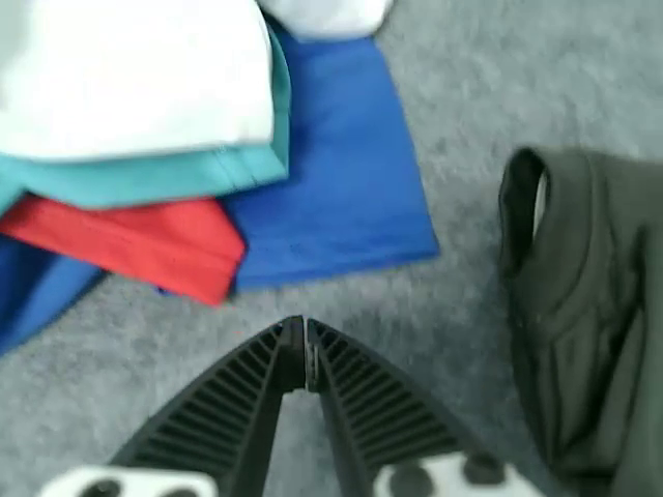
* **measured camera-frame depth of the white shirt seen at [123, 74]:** 134 mm
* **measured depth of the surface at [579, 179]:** 154 mm
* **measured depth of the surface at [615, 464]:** 127 mm
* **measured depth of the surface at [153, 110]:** 136 mm
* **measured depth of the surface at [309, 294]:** 173 mm
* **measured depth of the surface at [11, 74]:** 124 mm
